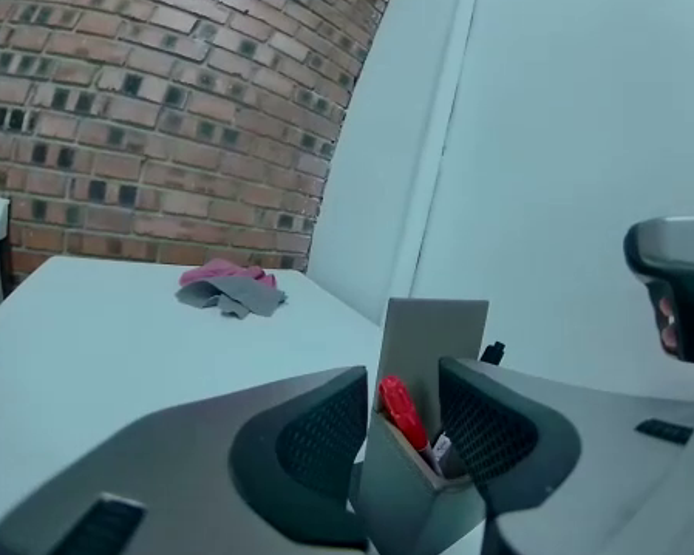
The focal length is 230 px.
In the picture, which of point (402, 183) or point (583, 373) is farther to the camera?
point (402, 183)

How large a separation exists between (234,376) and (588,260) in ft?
1.495

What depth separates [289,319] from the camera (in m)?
0.409

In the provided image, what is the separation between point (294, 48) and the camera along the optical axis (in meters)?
0.501

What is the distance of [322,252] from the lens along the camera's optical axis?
0.707m

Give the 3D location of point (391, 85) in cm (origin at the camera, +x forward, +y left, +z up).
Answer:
(49.4, -9.5, 50.7)

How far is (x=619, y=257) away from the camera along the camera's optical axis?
0.163 m

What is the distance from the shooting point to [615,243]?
16.5 cm

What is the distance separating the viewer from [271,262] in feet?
2.324

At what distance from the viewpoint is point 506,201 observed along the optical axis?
286mm

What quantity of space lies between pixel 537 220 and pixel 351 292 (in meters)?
0.428

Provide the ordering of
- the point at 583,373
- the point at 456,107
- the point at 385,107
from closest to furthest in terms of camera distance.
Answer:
the point at 583,373
the point at 456,107
the point at 385,107

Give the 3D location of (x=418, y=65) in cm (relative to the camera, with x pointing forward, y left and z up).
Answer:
(42.0, -14.7, 52.0)

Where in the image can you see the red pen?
(398,411)

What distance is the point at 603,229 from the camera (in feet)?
0.581

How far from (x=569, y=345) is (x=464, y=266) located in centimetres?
19.8

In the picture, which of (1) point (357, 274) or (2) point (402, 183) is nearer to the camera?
(2) point (402, 183)
